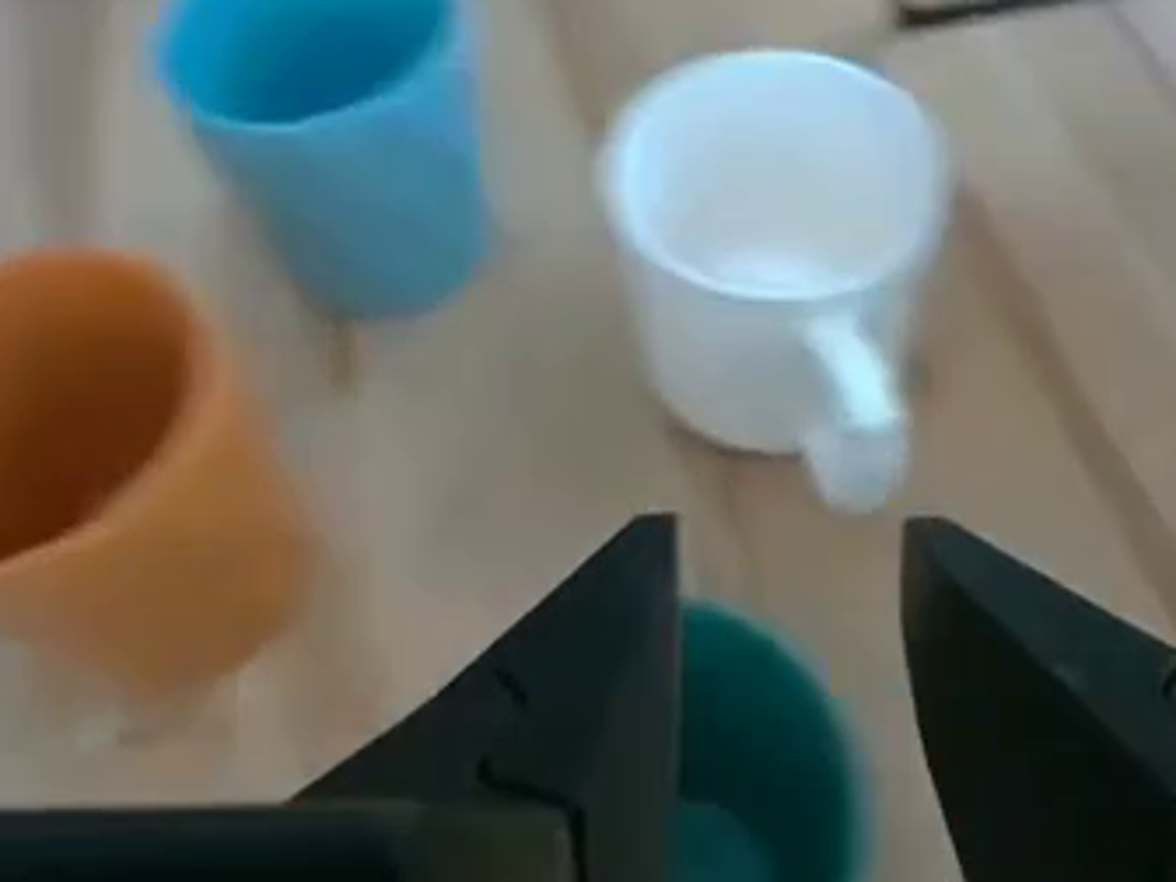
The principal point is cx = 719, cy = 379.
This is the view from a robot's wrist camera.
### Identify the teal cup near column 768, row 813 and give its position relative to the camera as x, y, z in metres, using the axes x right, y down, z forward.
[0.012, 0.094, 0.241]

